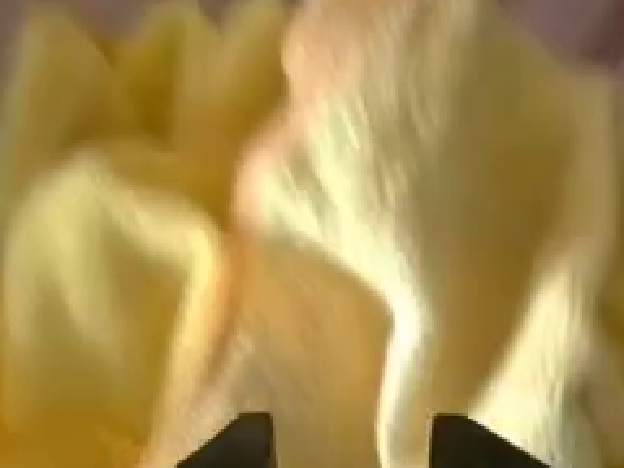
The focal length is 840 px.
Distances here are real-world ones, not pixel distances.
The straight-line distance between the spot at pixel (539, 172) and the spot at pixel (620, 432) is 58 millimeters.
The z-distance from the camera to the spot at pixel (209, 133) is 206 millimeters.
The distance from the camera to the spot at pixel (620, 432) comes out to 172 millimeters.
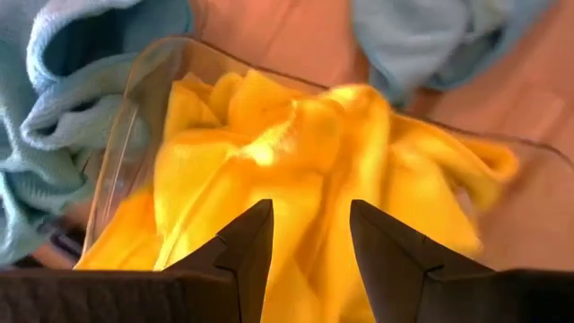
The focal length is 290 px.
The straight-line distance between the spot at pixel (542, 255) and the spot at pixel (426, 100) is 170 millimeters.
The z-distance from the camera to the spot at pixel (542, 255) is 254 millimeters.
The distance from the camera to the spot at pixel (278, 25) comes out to 259 millimeters.
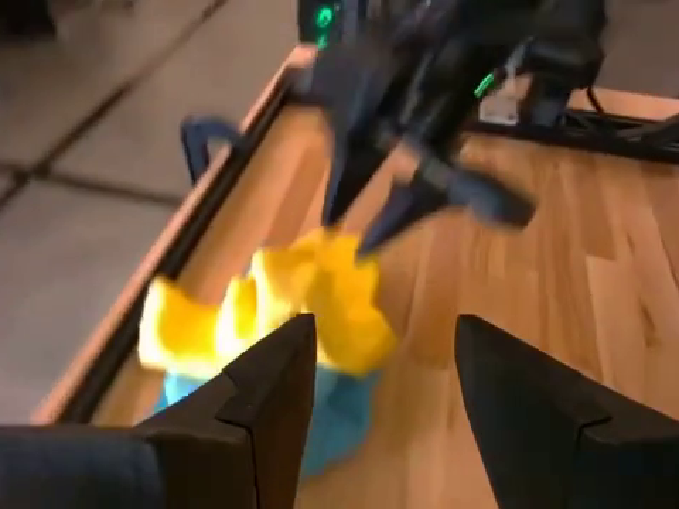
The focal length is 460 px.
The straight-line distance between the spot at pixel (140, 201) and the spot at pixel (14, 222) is 446 millimeters.
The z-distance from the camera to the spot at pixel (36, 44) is 2659 millimeters.
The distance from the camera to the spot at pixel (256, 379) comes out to 71 millimeters.
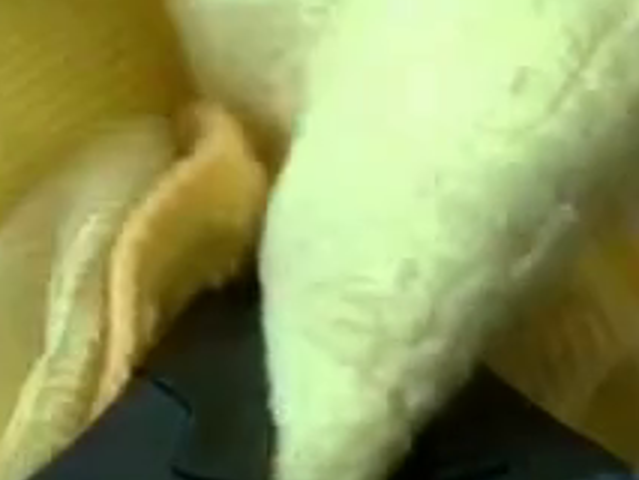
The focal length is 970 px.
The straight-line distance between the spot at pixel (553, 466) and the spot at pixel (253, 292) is 36 millimeters.
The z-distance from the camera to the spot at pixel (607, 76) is 89 millimeters.
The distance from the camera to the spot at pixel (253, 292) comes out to 93 millimeters.
